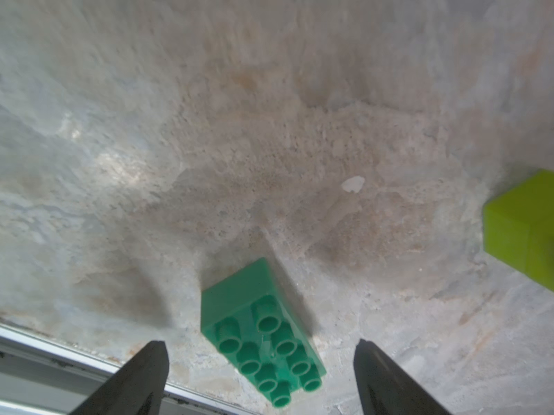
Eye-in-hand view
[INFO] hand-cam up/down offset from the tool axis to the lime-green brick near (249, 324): Up: 2 cm
